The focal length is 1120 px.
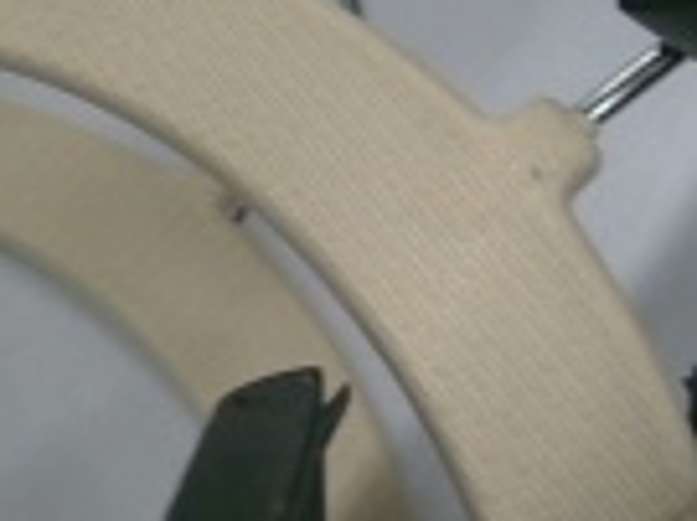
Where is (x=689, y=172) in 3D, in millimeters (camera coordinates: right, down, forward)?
(46, -12, 152)

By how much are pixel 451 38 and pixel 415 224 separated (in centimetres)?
7.6

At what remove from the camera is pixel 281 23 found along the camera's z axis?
0.095 m

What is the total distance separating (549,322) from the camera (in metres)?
0.086

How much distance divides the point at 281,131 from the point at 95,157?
2.42 inches

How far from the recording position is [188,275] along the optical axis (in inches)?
5.55

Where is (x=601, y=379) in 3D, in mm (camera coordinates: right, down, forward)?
(18, 9, 80)

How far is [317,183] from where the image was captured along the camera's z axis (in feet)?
0.305

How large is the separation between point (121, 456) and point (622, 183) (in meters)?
0.074

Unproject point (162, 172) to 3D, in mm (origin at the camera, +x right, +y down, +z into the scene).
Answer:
(-24, -11, 148)

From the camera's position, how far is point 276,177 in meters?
0.093

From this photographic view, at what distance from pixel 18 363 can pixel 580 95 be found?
8.3 cm

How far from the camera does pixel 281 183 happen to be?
0.093 metres

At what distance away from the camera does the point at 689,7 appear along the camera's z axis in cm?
8.5

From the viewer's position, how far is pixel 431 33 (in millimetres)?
162

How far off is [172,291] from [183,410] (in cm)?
1.5

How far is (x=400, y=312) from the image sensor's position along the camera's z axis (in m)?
0.091
